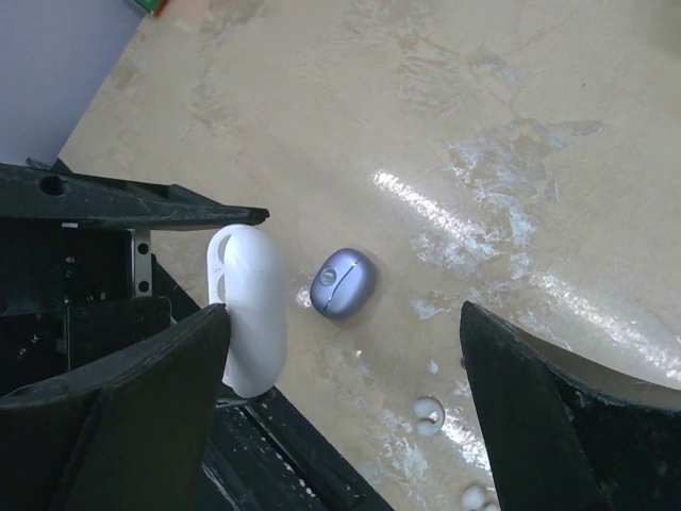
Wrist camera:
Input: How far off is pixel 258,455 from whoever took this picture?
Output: Approximately 377 millimeters.
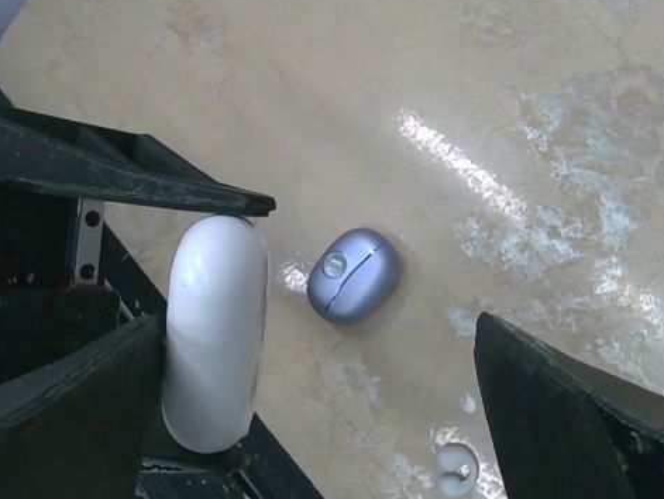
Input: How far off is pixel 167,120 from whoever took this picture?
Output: Approximately 456 millimeters.
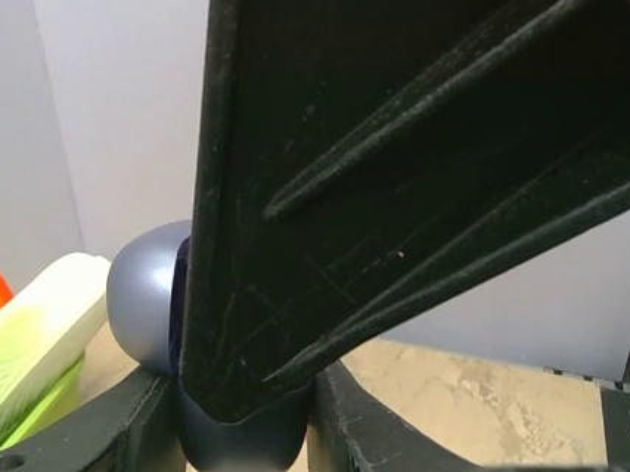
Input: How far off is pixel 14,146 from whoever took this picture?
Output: Approximately 711 millimeters.
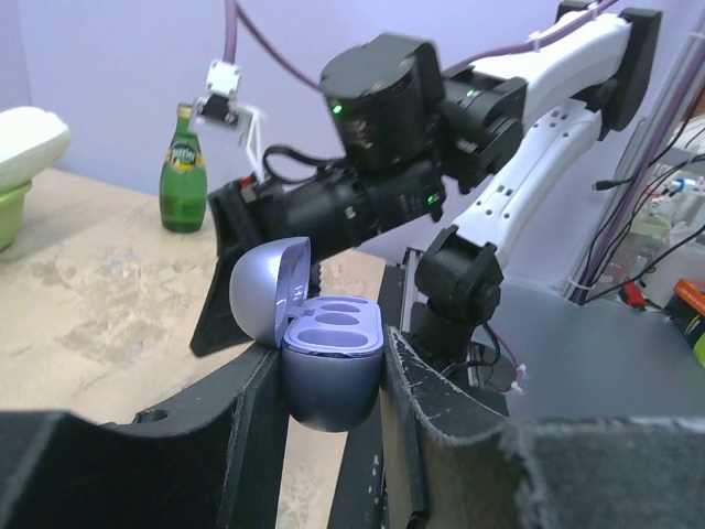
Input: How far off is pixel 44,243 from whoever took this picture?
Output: Approximately 556 millimeters.
